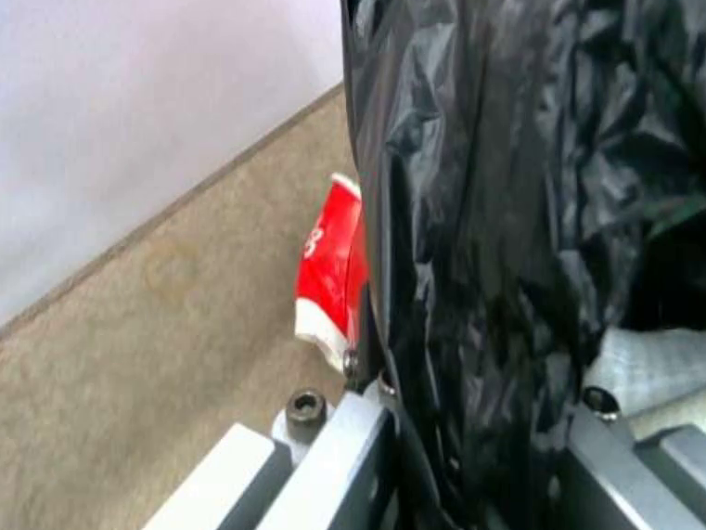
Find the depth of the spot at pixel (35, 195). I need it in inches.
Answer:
12.4
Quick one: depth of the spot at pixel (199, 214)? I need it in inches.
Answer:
17.0
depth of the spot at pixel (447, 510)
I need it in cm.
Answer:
7.9
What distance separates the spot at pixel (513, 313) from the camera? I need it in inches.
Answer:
2.8
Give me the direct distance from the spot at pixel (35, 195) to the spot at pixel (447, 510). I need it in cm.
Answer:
33.6
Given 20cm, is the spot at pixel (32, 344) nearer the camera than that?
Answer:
no
